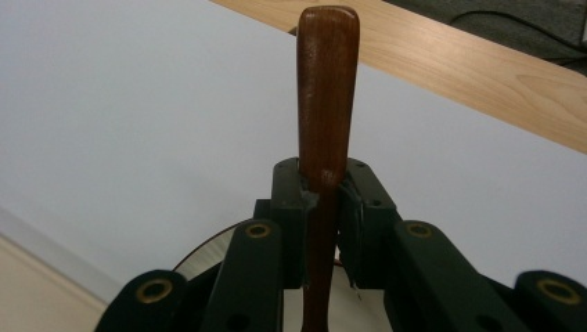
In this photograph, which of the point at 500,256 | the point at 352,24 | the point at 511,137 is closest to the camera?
the point at 352,24

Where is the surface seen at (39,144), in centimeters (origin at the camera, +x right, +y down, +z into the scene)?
(-18.6, -1.5, 21.9)

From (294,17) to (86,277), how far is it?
0.869ft

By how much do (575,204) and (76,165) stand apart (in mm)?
344

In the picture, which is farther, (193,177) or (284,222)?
(193,177)

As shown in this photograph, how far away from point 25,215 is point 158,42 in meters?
0.16

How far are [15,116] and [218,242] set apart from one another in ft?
0.65

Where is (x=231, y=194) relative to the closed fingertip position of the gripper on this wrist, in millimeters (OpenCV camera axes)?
(-50, 13, 92)

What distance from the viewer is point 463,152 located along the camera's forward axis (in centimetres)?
21.3

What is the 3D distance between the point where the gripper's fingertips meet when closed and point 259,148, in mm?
111

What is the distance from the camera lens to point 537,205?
199 millimetres

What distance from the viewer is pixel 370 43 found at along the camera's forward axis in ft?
0.88

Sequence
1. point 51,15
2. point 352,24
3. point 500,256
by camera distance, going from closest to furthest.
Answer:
1. point 352,24
2. point 500,256
3. point 51,15

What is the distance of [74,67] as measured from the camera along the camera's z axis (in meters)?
0.24

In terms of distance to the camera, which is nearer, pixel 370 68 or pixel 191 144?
pixel 191 144

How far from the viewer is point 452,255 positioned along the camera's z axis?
0.207 feet

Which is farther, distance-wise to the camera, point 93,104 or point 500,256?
point 93,104

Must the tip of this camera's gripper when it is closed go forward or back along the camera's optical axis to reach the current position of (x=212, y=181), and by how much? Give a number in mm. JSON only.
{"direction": "forward", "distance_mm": 95}

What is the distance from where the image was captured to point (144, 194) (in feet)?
0.67

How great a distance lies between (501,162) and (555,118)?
0.272 feet

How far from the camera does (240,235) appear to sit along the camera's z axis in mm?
70

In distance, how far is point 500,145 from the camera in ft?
0.70

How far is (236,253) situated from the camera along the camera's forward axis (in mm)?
64

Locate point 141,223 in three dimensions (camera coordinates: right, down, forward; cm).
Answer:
(-9.9, 3.8, 19.7)

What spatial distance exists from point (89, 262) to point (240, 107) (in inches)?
5.66

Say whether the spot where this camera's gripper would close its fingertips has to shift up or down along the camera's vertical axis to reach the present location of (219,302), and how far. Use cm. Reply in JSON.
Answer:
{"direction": "down", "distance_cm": 1.7}

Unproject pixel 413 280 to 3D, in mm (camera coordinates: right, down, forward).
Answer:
(24, 23, 61)
